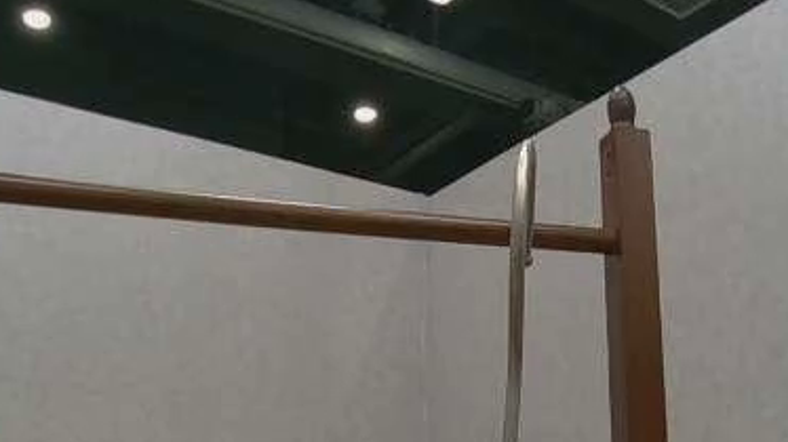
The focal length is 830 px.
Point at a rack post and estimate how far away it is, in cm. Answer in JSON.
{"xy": [626, 150], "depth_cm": 76.4}
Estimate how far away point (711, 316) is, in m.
1.717
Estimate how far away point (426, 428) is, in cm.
263.0
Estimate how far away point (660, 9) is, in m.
4.383
